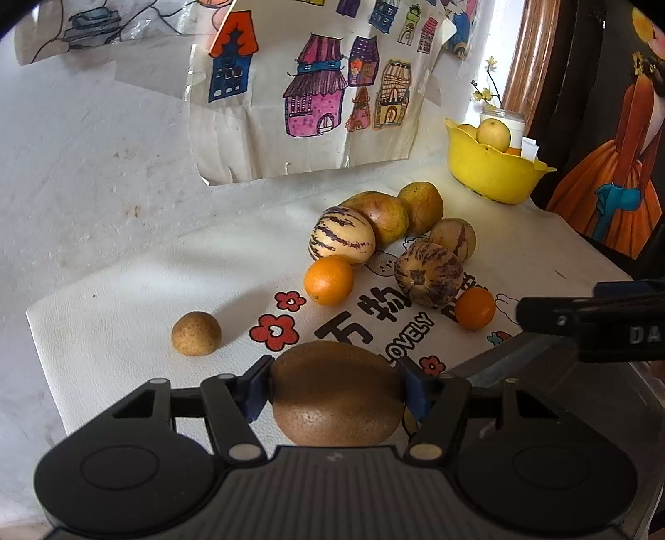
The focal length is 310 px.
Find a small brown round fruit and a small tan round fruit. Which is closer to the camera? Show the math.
Small brown round fruit: at (428, 272), depth ≈ 21.6 cm
Small tan round fruit: at (197, 332), depth ≈ 15.7 cm
Compare the depths: 15.7 < 21.6
Closer: small tan round fruit
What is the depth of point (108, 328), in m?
0.164
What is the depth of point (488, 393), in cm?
8.7
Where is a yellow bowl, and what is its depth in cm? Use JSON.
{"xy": [502, 177], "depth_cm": 42.2}
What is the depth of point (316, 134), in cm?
29.8
